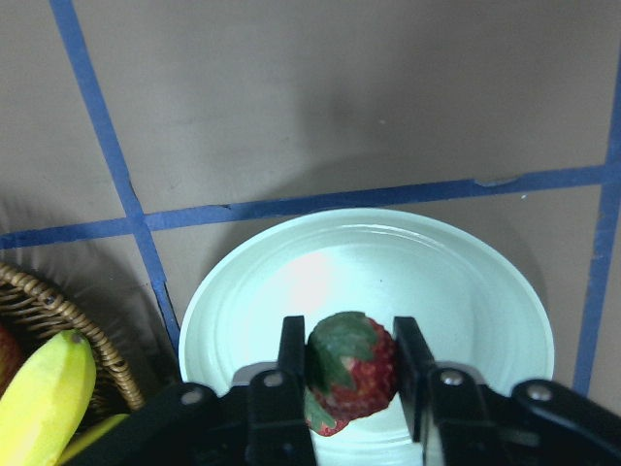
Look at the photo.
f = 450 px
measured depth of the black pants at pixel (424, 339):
can't see any black pants
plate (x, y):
(467, 312)
